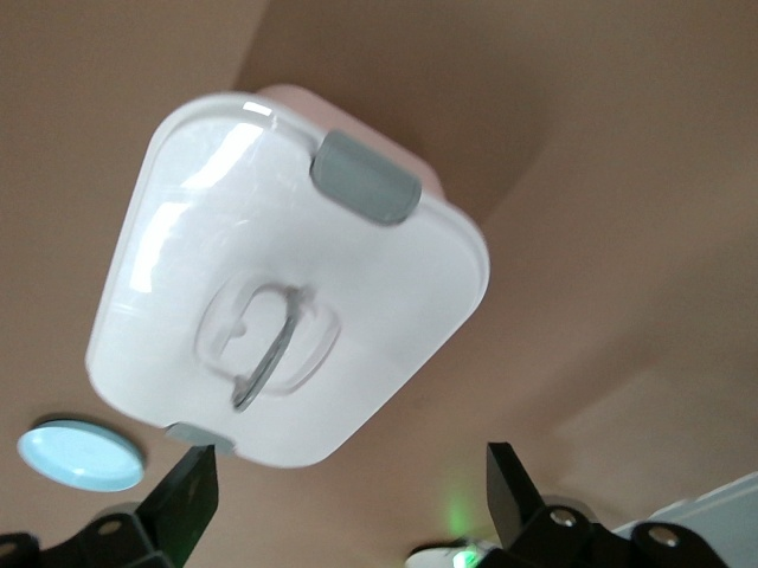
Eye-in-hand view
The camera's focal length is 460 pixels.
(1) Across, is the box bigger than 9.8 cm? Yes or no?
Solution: yes
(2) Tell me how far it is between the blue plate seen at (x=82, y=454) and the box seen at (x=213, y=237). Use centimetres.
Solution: 66.2 cm
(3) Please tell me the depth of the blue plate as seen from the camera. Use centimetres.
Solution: 74.3 cm
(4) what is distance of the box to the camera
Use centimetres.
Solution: 29.8 cm
